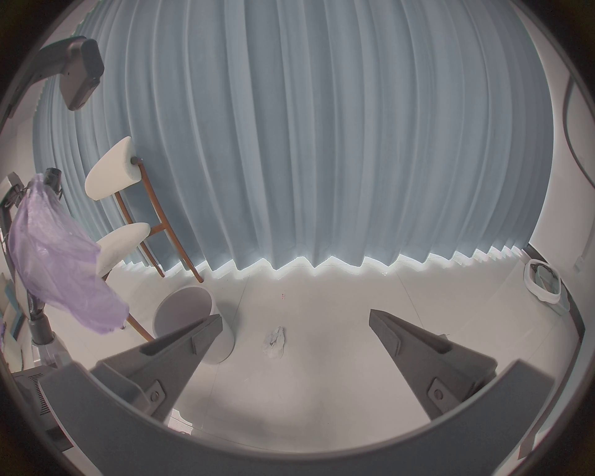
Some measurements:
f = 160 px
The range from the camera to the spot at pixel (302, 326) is 64.4 cm.
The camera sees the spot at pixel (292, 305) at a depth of 74.7 cm.
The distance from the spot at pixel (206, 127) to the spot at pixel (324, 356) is 99.8 cm.
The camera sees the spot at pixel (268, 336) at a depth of 58.7 cm.
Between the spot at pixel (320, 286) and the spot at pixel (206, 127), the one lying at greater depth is the spot at pixel (320, 286).
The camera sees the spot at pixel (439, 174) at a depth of 53.4 cm.
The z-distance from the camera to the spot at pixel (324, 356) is 51.8 cm.
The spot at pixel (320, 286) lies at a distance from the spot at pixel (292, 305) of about 19.4 cm.
